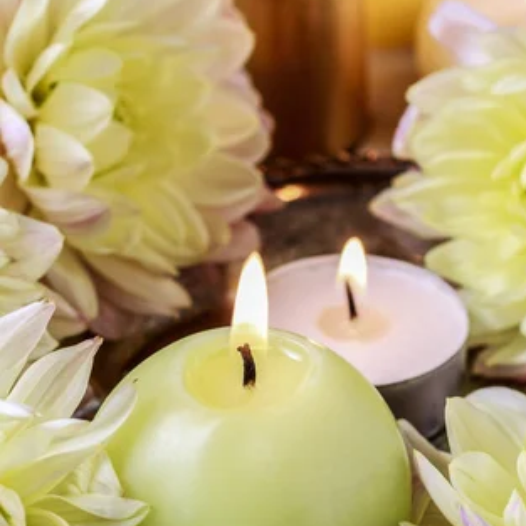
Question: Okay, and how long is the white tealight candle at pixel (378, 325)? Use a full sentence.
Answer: Taking its longest dimension, the white tealight candle at pixel (378, 325) measures about 37 millimeters.

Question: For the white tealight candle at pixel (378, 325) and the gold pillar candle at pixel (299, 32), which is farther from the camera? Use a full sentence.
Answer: Of the white tealight candle at pixel (378, 325) and the gold pillar candle at pixel (299, 32), the one with the larger depth is the gold pillar candle.

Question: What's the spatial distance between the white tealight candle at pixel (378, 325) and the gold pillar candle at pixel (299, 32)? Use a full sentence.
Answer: The distance of the white tealight candle at pixel (378, 325) from the gold pillar candle at pixel (299, 32) is about 93 millimeters.

